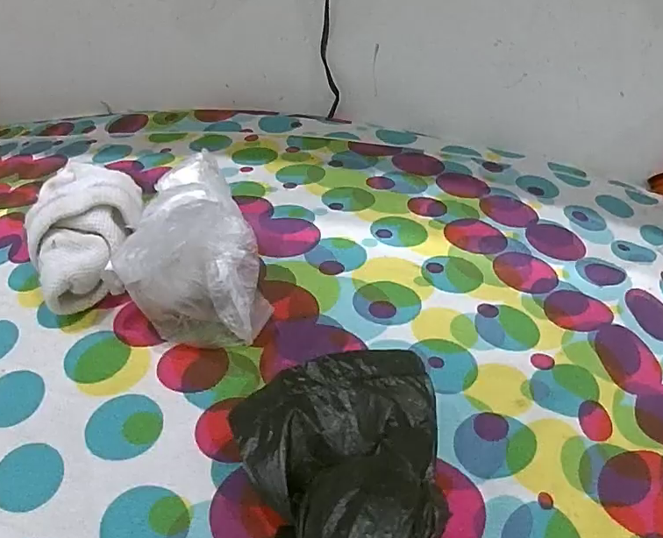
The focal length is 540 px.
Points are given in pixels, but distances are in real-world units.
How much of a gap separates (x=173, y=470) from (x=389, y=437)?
2.49 inches

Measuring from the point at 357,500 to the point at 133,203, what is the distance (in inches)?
6.06

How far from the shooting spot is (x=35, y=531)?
0.118 metres

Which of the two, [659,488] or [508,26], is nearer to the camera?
[659,488]

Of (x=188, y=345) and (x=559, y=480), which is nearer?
(x=559, y=480)

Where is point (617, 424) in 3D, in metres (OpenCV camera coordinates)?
(0.094, 0.047, 0.153)

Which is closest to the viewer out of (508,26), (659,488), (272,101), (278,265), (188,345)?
(659,488)

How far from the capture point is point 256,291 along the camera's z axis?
171 mm

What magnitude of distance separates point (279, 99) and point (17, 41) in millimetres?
215

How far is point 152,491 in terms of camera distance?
13.1cm

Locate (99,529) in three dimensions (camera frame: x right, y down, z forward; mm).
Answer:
(-63, 65, 121)

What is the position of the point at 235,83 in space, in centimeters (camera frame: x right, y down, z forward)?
(-6.2, -12.5, 33.9)

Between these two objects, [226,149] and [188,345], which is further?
[226,149]

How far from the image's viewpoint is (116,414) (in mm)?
152

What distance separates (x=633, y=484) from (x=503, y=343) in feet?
0.222

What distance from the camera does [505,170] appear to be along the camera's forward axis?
299mm

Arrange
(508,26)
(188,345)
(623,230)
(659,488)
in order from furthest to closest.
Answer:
(508,26) → (623,230) → (188,345) → (659,488)

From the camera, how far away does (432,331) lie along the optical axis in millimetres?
185

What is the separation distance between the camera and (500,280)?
0.695ft

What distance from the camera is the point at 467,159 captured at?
0.999ft

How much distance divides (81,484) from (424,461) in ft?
0.313

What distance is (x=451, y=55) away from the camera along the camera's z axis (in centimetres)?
30.0

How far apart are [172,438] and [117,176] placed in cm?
11.4
